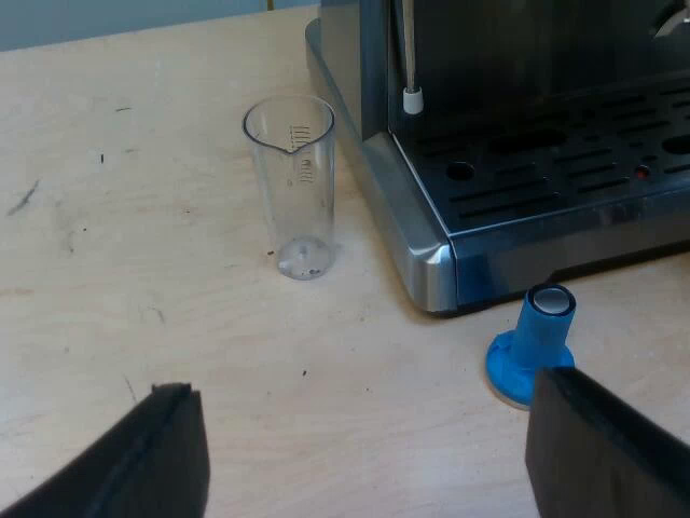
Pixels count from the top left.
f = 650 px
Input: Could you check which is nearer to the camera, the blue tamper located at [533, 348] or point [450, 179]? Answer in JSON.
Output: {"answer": "blue tamper located at [533, 348]"}
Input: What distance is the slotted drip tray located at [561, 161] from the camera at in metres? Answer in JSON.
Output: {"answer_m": 0.433}
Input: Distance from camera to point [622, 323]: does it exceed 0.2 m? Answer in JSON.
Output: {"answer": true}
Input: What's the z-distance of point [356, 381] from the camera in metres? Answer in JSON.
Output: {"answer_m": 0.389}
